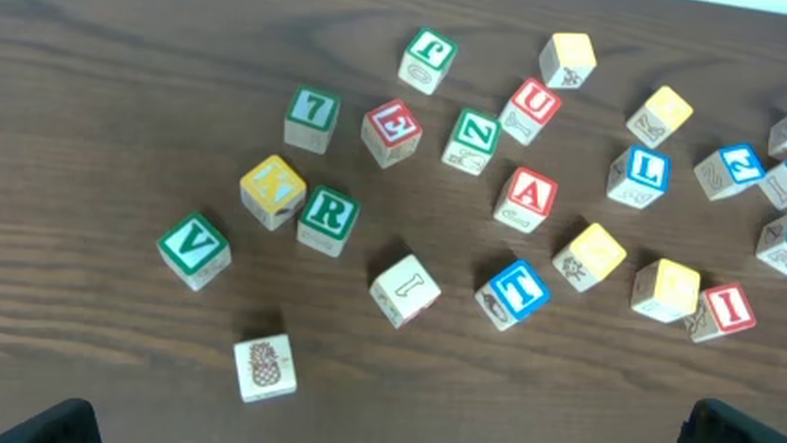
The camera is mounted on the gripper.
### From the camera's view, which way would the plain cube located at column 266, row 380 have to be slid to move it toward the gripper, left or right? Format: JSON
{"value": "right"}

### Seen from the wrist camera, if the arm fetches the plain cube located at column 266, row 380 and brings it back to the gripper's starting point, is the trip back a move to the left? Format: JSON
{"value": "no"}

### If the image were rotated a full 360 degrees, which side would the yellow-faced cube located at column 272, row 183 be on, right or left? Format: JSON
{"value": "left"}

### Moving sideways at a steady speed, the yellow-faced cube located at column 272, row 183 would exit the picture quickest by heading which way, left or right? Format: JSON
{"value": "left"}

